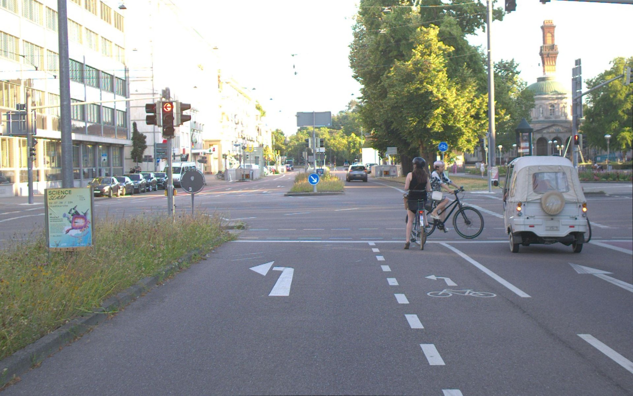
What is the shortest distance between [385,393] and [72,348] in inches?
118

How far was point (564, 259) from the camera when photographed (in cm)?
1879

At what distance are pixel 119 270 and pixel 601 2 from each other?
1734 centimetres

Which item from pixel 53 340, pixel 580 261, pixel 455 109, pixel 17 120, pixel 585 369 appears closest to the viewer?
pixel 585 369

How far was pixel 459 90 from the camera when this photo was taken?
75903 millimetres

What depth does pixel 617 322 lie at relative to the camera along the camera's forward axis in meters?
11.3

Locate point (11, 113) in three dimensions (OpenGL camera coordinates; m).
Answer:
(-17.51, 4.64, -65.31)

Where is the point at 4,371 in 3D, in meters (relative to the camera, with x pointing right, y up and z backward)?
(-2.16, -1.22, -7.86)

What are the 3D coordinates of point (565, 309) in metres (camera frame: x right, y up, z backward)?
(2.75, -1.25, -12.35)

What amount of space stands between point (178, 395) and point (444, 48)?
72194 millimetres

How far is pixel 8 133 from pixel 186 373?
229 ft

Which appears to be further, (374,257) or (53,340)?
(374,257)

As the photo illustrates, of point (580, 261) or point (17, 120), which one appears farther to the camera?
point (17, 120)

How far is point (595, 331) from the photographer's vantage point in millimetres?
10727

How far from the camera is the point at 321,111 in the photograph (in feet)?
214

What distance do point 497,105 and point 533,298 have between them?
67.7m

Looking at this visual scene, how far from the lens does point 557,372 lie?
8587mm

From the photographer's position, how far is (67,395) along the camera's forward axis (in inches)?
299

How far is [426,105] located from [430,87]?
5.07 feet

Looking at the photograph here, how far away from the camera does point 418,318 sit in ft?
37.7

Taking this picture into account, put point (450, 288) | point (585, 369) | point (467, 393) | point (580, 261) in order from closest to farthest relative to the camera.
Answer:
point (467, 393) → point (585, 369) → point (450, 288) → point (580, 261)

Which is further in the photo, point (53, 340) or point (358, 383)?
point (53, 340)

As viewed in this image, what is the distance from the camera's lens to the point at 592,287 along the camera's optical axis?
1454 centimetres
